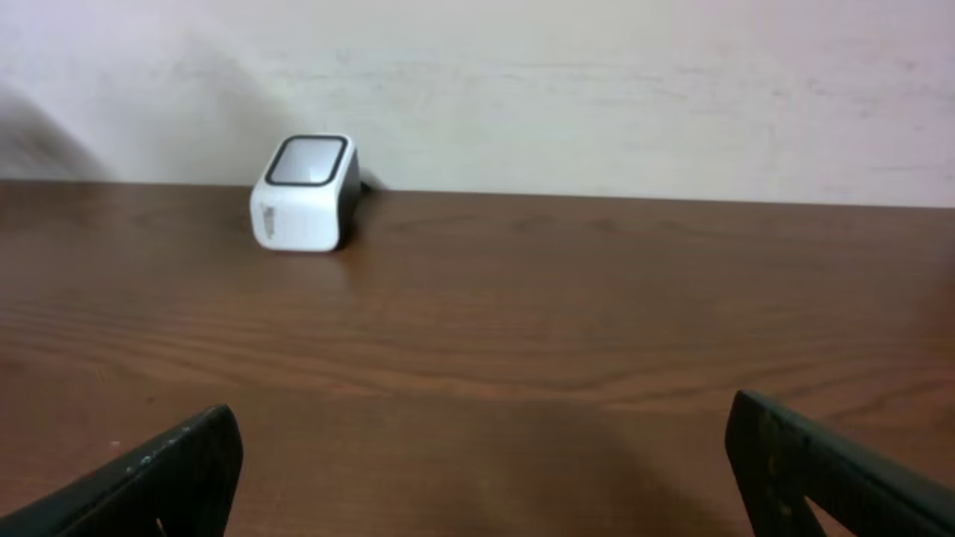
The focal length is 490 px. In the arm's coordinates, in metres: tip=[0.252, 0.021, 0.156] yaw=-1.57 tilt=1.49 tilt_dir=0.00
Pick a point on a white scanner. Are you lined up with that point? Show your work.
White scanner: pixel (306, 194)
Spot straight below the gripper: below the picture
Offset right in the picture ≈ -0.163 m
Offset up in the picture ≈ 0.368 m
Picture right, in the arm's axes = (cos(yaw), sin(yaw)) = (cos(-1.57), sin(-1.57)) = (0.001, -1.000)
Picture up, in the arm's axes = (-sin(yaw), cos(yaw)) = (1.000, 0.001)
Move = offset right × picture right + offset up × picture up = -0.163 × (0.001, -1.000) + 0.368 × (1.000, 0.001) = (0.368, 0.163) m
Goal = tip + move = (0.252, 0.021) + (0.368, 0.163) = (0.620, 0.184) m
Length of the move = √(0.368² + 0.163²) = 0.402 m
Lined up (within 0.02 m)? 0.402 ≥ 0.02, so no
